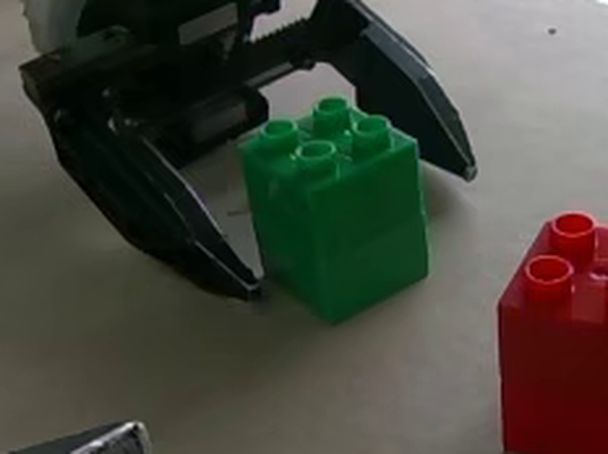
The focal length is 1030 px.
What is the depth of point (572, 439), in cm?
20.0
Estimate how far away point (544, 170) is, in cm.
29.4
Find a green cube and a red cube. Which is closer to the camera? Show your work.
Green cube: pixel (335, 186), depth ~ 22.7 cm
Red cube: pixel (596, 309), depth ~ 18.3 cm
Depths: 18.3 < 22.7
Closer to the camera: red cube
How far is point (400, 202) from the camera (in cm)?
23.9
